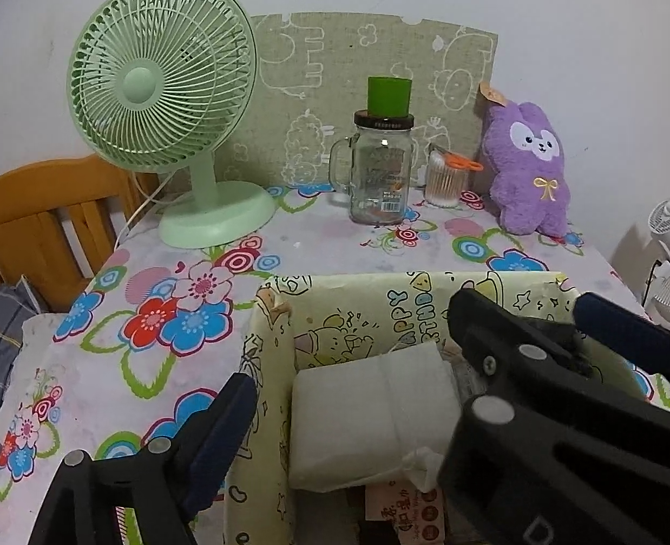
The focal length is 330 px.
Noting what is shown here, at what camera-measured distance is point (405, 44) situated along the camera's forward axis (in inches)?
15.77

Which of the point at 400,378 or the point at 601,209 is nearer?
the point at 400,378

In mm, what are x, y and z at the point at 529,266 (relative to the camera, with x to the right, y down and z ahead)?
(234, -10, 355)

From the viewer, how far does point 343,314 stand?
0.612 feet

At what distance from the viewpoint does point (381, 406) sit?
146mm

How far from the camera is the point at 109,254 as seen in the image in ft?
1.892

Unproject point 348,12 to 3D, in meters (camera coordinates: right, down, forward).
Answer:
(0.008, -0.375, 0.373)

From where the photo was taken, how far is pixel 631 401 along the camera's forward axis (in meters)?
0.043

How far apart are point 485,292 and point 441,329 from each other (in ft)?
0.118

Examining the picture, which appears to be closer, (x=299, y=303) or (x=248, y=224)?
(x=299, y=303)

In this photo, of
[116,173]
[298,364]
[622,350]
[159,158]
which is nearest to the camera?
[622,350]

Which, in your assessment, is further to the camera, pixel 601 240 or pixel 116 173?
pixel 601 240

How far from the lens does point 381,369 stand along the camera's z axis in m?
0.166

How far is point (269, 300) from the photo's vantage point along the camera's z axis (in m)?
0.170

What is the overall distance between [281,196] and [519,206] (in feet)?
1.140

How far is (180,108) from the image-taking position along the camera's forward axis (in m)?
0.260

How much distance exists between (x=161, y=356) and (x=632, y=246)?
96.3 cm

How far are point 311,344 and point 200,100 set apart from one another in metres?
0.243

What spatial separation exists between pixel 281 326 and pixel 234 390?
8.1 centimetres

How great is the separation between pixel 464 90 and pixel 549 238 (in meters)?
0.264

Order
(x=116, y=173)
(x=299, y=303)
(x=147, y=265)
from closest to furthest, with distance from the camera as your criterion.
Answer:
(x=299, y=303)
(x=147, y=265)
(x=116, y=173)

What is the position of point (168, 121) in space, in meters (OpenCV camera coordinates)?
(-0.162, -0.144, 0.266)

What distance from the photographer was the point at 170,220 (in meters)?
0.413
